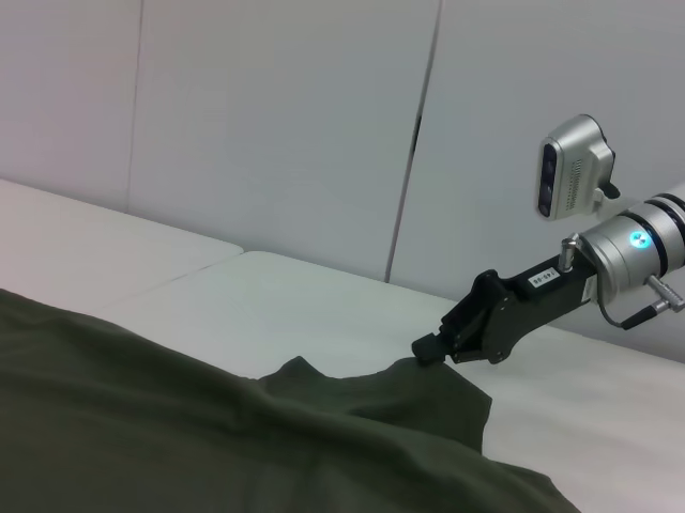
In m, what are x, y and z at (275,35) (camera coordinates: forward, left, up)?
(0.807, 0.074, 0.278)

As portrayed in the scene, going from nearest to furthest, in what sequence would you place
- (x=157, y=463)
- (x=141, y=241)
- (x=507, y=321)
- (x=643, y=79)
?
1. (x=157, y=463)
2. (x=507, y=321)
3. (x=643, y=79)
4. (x=141, y=241)

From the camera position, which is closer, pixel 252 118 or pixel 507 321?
pixel 507 321

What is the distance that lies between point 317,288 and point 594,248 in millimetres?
333

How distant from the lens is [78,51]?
2.936ft

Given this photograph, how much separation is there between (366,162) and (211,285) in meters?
0.254

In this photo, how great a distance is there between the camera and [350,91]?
0.794 meters

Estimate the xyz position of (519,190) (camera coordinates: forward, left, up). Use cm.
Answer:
(75.8, -21.3, 8.2)

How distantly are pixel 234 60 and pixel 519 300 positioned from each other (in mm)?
515

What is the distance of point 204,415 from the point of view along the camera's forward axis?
0.419 m

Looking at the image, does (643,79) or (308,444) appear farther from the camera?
(643,79)

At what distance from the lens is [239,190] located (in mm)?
871

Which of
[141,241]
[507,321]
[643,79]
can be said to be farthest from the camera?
[141,241]

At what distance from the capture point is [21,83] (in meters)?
0.932

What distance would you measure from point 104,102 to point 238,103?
20.1 cm

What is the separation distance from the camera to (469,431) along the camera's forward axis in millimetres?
474

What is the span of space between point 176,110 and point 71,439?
22.87 inches

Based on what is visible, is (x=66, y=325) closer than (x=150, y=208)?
Yes

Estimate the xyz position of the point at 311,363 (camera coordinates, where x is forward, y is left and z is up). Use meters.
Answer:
(0.548, 0.020, -0.087)

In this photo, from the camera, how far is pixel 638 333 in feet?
2.443

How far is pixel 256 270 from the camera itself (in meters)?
0.770

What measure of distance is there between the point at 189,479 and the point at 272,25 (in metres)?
0.604

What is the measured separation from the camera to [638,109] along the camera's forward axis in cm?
70.2
